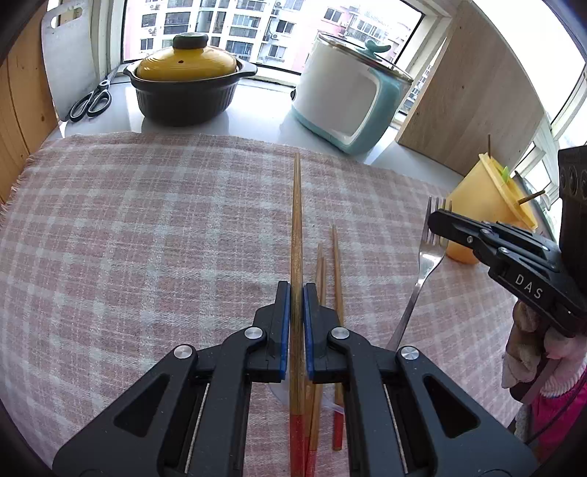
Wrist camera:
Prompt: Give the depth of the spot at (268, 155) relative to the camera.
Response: about 27.3 cm

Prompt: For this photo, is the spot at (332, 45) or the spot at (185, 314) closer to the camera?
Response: the spot at (185, 314)

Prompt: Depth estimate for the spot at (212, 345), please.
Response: about 14.7 cm

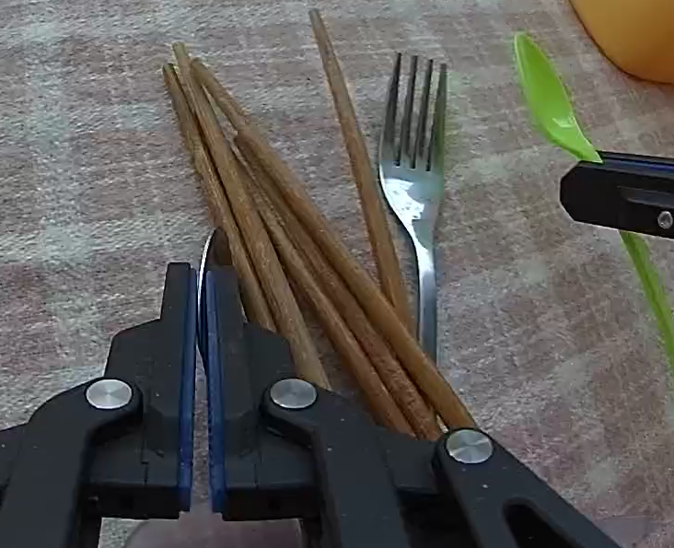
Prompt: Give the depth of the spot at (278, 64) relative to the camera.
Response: about 18.6 cm

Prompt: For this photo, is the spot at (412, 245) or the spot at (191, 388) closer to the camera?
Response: the spot at (191, 388)

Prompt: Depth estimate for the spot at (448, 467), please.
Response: about 7.8 cm

